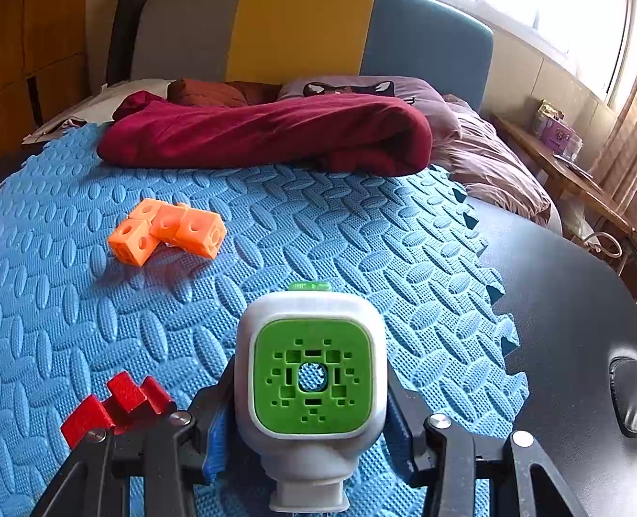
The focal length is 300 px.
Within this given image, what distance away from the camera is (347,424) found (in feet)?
0.247

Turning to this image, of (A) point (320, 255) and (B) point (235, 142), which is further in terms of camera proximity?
(B) point (235, 142)

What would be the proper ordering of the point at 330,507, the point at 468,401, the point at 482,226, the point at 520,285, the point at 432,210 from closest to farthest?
the point at 330,507 < the point at 468,401 < the point at 520,285 < the point at 432,210 < the point at 482,226

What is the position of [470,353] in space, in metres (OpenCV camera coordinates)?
(0.090, 0.054, 0.150)

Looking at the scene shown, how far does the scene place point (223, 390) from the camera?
88 mm

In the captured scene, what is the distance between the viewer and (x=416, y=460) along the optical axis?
0.061m

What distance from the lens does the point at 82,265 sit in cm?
14.3

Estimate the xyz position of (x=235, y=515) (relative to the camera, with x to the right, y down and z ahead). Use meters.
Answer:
(-0.031, 0.097, 0.076)

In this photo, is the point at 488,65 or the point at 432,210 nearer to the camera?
the point at 432,210

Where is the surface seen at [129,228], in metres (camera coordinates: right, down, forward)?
(-0.109, -0.020, 0.145)

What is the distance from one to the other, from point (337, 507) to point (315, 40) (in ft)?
2.940

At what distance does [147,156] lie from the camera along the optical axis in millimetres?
221

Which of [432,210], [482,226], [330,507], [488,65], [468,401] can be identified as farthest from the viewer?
[488,65]

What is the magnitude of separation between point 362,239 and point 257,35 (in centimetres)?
79.4

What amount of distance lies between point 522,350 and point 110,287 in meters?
0.264

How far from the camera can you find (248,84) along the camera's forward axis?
0.690 metres

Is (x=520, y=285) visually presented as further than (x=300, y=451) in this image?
Yes

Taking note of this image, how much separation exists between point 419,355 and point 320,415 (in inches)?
3.38

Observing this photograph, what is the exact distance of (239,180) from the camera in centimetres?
22.8

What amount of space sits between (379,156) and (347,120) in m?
0.043

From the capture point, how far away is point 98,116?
40.9cm

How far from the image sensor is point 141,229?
0.470 ft

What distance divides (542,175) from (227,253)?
88.2 cm
